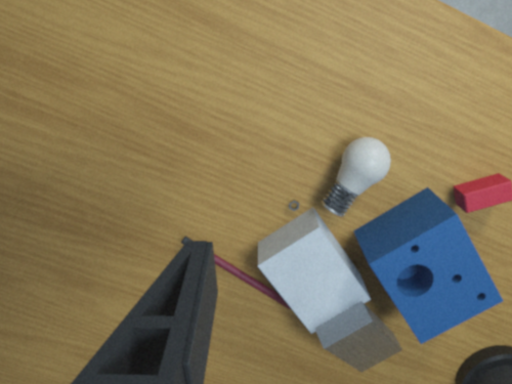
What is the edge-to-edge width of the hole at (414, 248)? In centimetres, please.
0.8
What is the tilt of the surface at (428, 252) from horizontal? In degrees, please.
0
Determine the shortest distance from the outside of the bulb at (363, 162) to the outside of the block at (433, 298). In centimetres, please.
3.0
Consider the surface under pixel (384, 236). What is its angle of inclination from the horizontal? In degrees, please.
90
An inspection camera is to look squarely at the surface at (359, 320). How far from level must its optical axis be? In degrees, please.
32
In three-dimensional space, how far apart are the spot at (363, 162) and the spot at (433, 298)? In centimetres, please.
13.9
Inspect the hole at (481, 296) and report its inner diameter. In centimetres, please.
0.8
